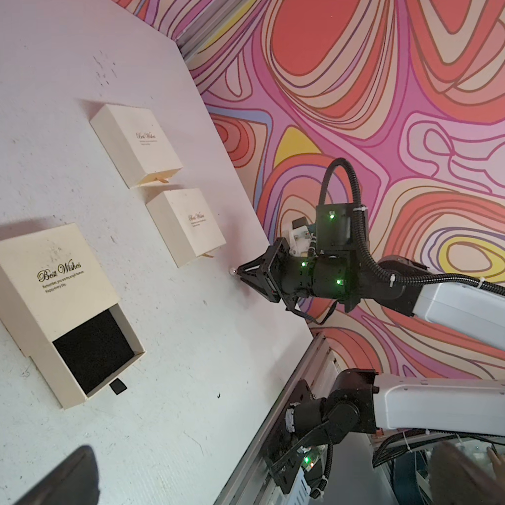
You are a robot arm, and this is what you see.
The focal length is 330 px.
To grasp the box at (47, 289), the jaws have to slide left.
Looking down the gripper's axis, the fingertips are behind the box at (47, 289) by 166 millimeters.
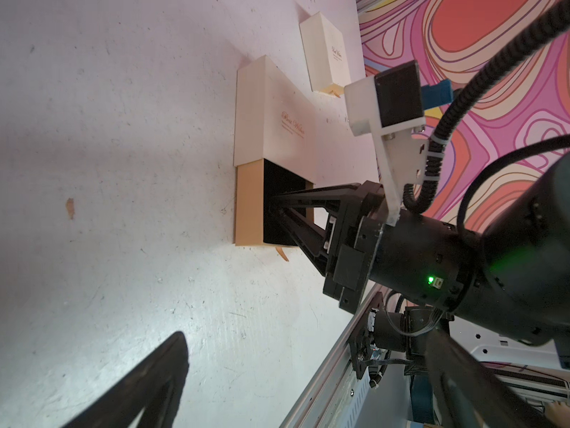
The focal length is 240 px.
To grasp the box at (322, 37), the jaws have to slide right.
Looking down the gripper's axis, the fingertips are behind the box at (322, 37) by 348 millimeters.
